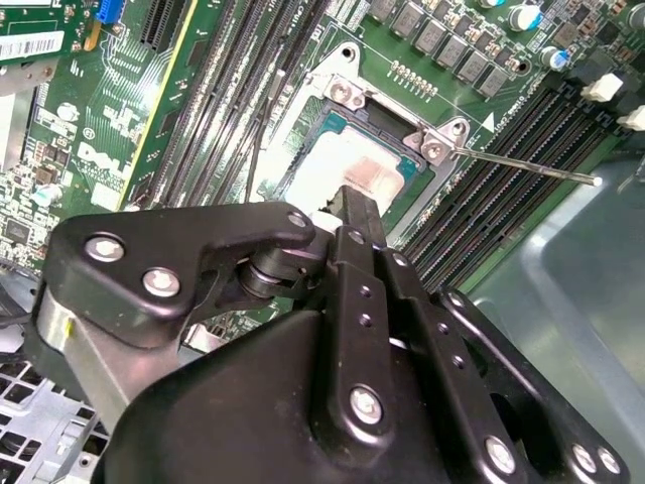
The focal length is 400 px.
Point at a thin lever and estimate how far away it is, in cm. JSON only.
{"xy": [525, 165], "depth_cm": 12.9}
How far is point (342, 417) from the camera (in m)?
0.060
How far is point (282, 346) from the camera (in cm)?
7.7
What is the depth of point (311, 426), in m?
0.064
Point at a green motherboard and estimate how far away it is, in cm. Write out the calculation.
Location: (191, 101)
Edge pixels: (23, 145), (617, 145)
Size in the image = 617 − 23 = 594 px
Real size ≈ 26.8 cm
Distance = focal length × real size / size in the image = 400 × 26.8 / 594 = 18.0 cm
